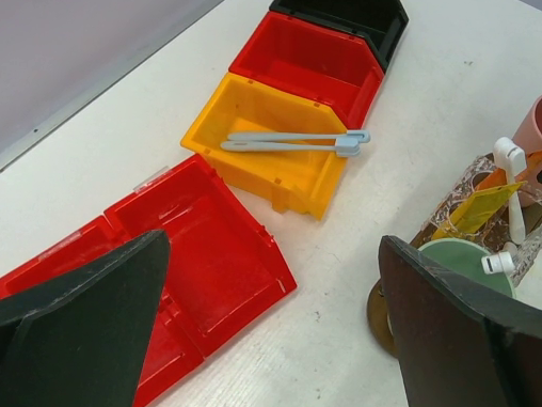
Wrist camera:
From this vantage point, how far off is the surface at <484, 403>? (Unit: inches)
2.7 in

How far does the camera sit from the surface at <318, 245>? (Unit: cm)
50.6 cm

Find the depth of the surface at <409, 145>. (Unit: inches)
22.1 in

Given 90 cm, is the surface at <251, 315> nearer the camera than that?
yes

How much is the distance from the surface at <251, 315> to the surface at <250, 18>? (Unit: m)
0.475 m

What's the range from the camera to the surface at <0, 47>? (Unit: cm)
50.2 cm

